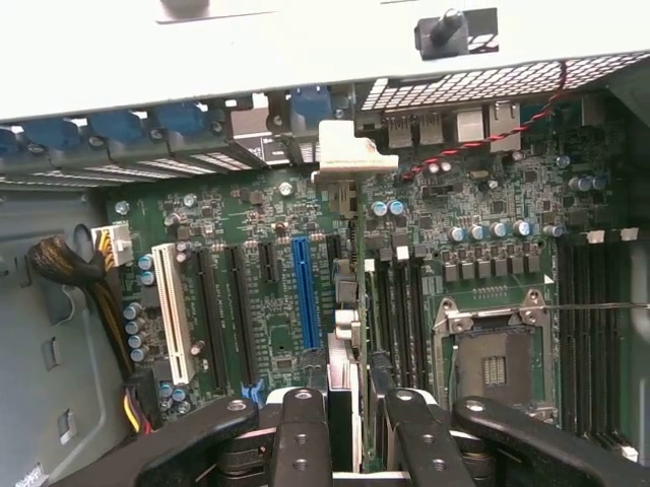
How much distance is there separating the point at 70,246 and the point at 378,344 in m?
0.186

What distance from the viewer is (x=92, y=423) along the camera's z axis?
219 mm

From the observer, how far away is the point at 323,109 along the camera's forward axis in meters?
0.125

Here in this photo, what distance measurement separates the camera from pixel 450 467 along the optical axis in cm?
7.4

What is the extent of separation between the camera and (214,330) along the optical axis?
244mm

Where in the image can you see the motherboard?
[254,204]

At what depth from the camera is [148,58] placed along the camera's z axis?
0.091m

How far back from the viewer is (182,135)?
13.2 cm

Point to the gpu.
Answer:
(347, 324)

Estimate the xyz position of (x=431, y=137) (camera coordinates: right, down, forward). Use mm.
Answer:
(61, -63, 225)

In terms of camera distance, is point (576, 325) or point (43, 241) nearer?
point (43, 241)

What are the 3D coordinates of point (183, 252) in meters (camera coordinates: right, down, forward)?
(-0.084, 0.002, 0.238)

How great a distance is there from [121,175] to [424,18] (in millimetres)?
148

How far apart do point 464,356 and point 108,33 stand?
0.247 m

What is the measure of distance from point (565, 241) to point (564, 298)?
0.119 feet

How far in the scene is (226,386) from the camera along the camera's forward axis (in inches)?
10.09

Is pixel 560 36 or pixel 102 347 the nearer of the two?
pixel 560 36

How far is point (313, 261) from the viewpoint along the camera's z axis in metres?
0.248

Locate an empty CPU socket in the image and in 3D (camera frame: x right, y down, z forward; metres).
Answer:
(497, 355), at (0.112, 0.069, 0.256)

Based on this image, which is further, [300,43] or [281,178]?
[281,178]
